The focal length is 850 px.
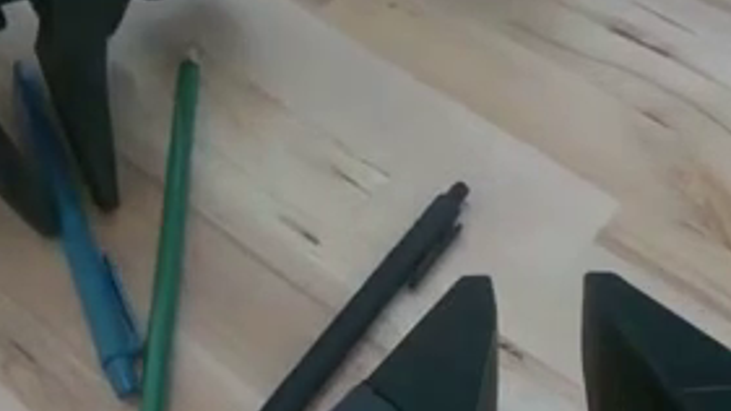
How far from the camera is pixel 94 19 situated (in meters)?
0.281

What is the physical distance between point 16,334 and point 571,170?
191mm

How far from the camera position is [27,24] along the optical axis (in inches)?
13.77

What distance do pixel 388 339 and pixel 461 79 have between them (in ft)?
0.388

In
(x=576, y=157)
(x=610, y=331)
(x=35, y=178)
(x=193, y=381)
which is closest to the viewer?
(x=610, y=331)

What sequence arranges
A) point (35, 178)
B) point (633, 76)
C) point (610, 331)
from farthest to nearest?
1. point (633, 76)
2. point (35, 178)
3. point (610, 331)

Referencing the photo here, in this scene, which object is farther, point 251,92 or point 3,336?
point 251,92

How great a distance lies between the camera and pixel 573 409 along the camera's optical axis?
252 millimetres

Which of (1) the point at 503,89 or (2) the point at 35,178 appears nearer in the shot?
(2) the point at 35,178

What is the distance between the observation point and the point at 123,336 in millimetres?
265

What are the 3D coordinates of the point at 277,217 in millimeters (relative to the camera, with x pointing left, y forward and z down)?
(29, 294, 4)

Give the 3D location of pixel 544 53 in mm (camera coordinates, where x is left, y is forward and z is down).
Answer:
(-75, 342, -63)

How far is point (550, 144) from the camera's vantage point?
314 millimetres

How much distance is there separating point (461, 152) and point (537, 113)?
0.037 meters

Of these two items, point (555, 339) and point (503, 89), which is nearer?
point (555, 339)

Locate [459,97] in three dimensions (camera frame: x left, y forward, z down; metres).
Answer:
(-0.037, 0.328, -0.042)

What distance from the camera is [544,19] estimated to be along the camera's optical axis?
35.6 centimetres

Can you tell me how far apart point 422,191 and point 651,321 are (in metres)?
0.215

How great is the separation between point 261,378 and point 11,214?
10.5 cm

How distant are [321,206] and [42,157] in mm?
99

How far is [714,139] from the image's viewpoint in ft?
1.036

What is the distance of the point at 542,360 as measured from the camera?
26.2 centimetres

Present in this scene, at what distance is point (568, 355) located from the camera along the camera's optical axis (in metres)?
0.263
